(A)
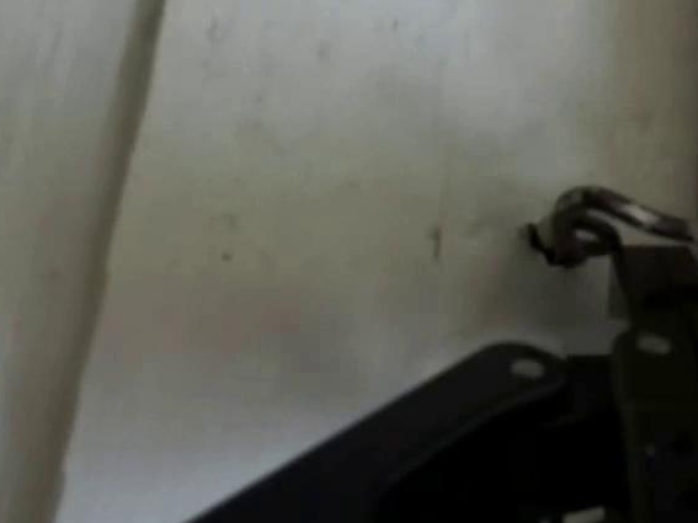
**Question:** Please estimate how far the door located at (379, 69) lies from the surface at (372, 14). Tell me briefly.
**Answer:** I'd say 0.010 m.

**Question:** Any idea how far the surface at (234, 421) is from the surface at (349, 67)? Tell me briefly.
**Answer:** Just about 0.062 m.

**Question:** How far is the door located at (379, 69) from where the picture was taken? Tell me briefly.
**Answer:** Depth: 0.159 m.

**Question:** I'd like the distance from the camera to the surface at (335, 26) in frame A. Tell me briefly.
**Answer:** The depth is 0.157 m.

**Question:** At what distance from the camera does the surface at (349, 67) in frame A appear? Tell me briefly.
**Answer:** Its depth is about 0.157 m.

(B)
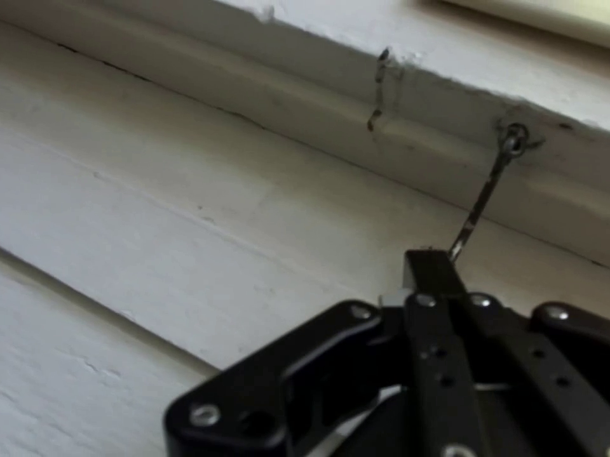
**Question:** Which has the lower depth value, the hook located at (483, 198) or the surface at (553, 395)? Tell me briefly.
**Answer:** The surface at (553, 395) is the nearer one.

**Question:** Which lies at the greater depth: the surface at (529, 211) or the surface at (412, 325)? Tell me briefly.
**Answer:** The surface at (529, 211) sits farther back.

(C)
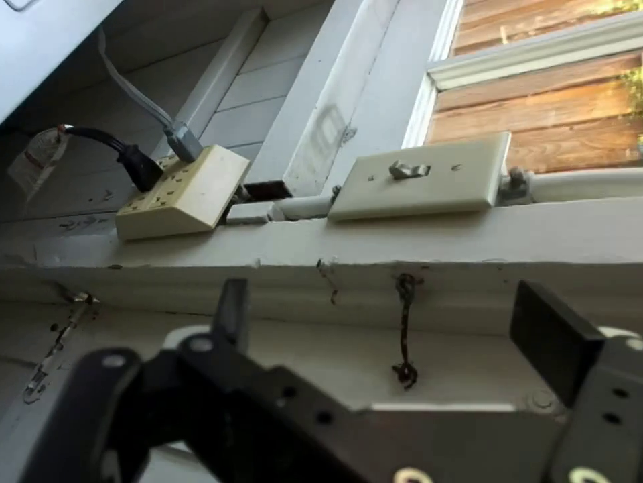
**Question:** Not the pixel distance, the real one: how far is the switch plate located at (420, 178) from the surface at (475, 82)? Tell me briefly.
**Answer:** About 0.210 m apart.

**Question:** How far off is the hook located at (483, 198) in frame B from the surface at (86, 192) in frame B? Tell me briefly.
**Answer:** ~0.180 m

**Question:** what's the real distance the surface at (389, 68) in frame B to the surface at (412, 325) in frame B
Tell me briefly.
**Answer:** Approximately 0.113 m.

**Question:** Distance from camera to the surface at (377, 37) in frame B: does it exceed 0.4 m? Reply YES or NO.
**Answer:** NO

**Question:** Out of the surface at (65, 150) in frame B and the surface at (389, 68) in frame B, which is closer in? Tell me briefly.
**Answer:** Looks like the surface at (389, 68) in frame B.

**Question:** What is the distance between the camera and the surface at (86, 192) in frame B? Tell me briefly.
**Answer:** Maybe 0.229 m.

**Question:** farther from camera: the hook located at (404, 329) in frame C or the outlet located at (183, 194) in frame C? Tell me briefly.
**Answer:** the outlet

